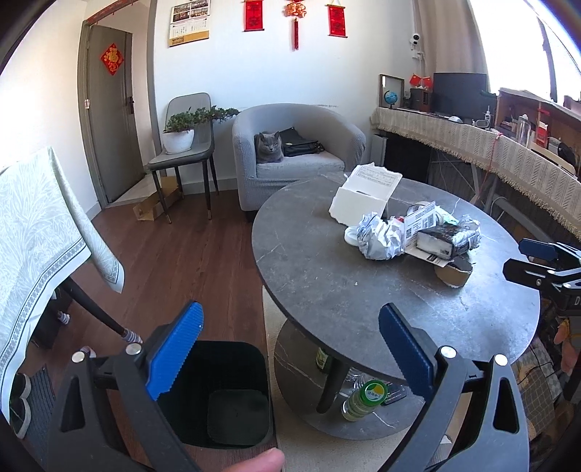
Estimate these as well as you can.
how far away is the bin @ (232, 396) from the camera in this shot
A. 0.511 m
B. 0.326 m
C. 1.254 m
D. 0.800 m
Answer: A. 0.511 m
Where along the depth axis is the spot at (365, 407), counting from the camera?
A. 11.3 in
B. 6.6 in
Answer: A. 11.3 in
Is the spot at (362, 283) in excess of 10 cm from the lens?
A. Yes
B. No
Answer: A. Yes
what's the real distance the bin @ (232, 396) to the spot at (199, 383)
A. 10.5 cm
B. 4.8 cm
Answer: A. 10.5 cm
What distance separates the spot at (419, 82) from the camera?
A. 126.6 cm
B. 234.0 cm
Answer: A. 126.6 cm
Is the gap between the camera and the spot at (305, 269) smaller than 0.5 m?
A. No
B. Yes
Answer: B. Yes
